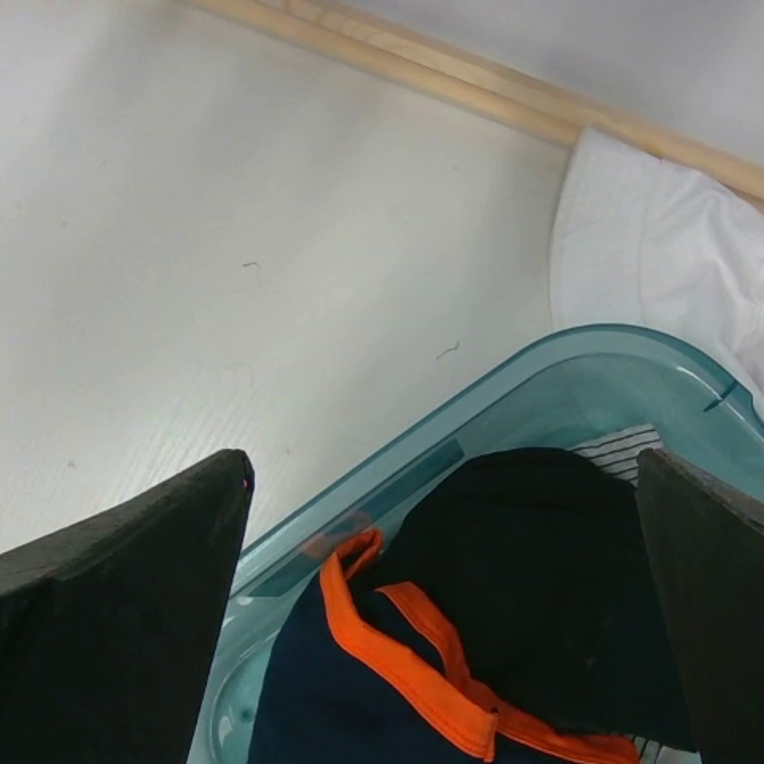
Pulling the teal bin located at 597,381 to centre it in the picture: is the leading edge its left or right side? left
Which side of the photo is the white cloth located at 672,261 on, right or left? right
